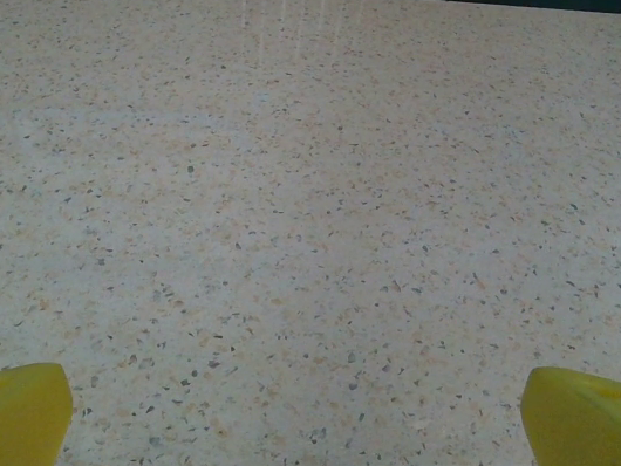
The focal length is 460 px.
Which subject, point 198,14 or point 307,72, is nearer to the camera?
point 307,72

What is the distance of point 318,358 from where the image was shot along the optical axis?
181 mm

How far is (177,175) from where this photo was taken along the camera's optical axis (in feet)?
0.78

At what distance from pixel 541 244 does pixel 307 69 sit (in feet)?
0.62

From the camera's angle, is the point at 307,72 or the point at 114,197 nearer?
the point at 114,197

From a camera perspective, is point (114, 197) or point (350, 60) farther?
point (350, 60)

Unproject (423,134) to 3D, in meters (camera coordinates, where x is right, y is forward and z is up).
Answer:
(0.070, 0.286, 0.062)

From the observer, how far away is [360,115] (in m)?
0.29

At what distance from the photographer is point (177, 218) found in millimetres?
217

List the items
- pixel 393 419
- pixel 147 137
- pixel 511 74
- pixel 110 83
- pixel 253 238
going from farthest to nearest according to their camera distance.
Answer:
pixel 511 74
pixel 110 83
pixel 147 137
pixel 253 238
pixel 393 419

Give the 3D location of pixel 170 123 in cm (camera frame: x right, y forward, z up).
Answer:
(-8.2, 26.2, 6.4)

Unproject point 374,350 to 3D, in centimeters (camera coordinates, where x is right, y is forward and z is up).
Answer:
(2.6, 18.6, -4.7)

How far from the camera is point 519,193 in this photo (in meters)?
0.26

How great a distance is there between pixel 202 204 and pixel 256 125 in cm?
7.1

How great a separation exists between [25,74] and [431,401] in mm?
298

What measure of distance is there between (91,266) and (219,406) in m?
0.08

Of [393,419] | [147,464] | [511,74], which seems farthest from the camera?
[511,74]

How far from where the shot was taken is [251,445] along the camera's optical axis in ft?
0.51

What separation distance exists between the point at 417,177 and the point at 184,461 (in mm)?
183

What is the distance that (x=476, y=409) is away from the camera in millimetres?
176

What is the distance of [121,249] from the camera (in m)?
0.20

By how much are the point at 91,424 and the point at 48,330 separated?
4.3cm

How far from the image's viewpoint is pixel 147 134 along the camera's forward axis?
9.99 inches
